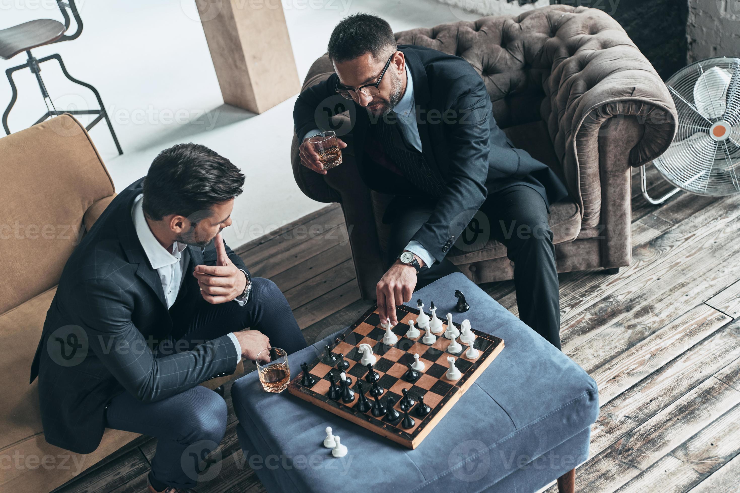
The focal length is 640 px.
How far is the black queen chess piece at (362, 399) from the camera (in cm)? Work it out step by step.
Endpoints: (360, 380), (357, 409)
Actual size ≈ 7.1 cm
Apparent size = √((360 - 357)² + (409 - 380)²) = 29 px
Distance = focal length · actual size / apparent size = 640 · 7.1 / 29 = 156.7 cm
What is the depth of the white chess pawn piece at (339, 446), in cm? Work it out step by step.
Endpoints: (338, 436), (338, 458)
Actual size ≈ 5.0 cm
Apparent size = 458 - 436 = 22 px
Distance = focal length · actual size / apparent size = 640 · 5.0 / 22 = 145.5 cm
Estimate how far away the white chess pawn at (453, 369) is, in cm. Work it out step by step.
Endpoints: (453, 356), (451, 381)
Actual size ≈ 6.1 cm
Apparent size = √((453 - 451)² + (381 - 356)²) = 25 px
Distance = focal length · actual size / apparent size = 640 · 6.1 / 25 = 156.2 cm
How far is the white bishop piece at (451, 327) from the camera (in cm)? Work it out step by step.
Endpoints: (450, 313), (446, 338)
Actual size ≈ 6.9 cm
Apparent size = √((450 - 446)² + (338 - 313)²) = 25 px
Distance = focal length · actual size / apparent size = 640 · 6.9 / 25 = 176.6 cm
